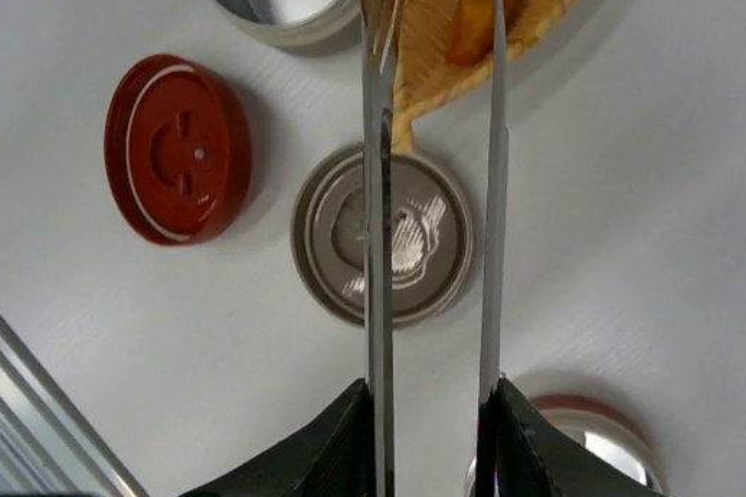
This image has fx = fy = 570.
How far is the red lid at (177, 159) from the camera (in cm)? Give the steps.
Physical size ~ 11.4 cm
Edges: (177, 58), (177, 242)
Size in pixels = 242 - 58 = 184 px
Distance = focal length * physical size / size in pixels = 570 * 11.4 / 184 = 35.3 cm
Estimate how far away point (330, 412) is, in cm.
11.9
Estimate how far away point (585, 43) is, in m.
0.317
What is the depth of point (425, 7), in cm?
31.0
